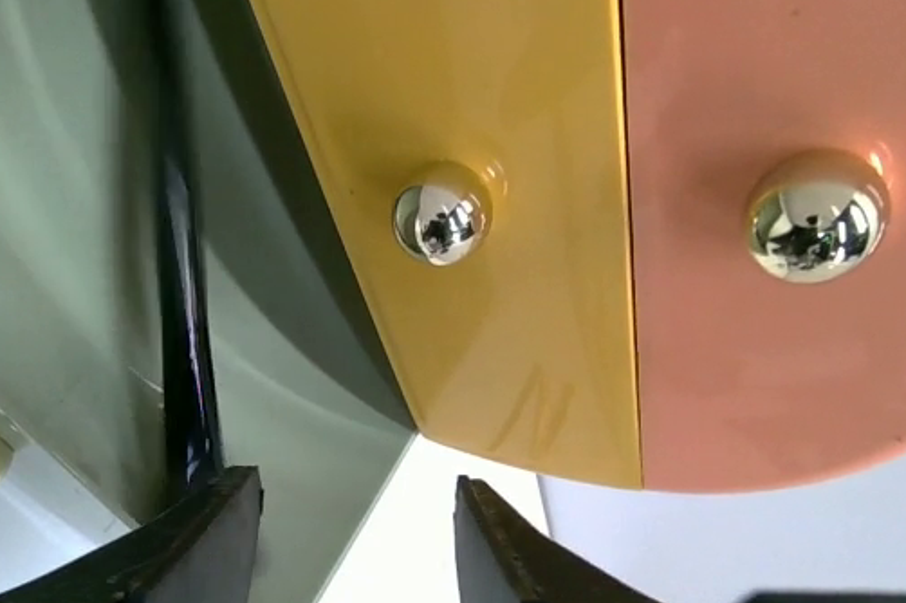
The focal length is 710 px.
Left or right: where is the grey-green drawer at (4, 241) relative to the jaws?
Left.
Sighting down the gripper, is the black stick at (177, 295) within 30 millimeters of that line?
No.
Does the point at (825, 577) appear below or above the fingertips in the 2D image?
Below.
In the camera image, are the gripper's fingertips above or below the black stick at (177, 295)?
Below.
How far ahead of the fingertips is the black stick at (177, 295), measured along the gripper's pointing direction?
96 millimeters.
